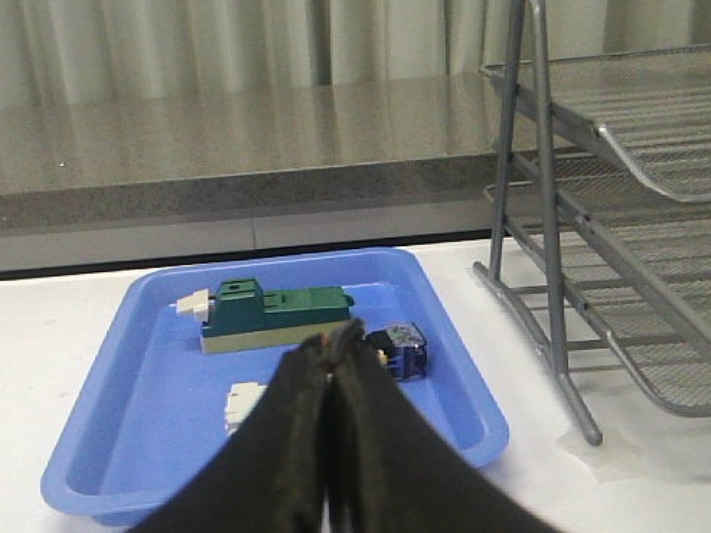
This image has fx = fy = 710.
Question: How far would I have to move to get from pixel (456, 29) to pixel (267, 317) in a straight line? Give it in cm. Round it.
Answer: 87 cm

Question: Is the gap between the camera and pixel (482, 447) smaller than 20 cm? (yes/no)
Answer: No

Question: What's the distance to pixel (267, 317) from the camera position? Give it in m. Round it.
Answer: 0.56 m

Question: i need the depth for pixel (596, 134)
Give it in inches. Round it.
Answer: 16 in

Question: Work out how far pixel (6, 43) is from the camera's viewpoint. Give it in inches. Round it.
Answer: 47 in

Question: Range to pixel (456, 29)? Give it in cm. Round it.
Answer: 125 cm

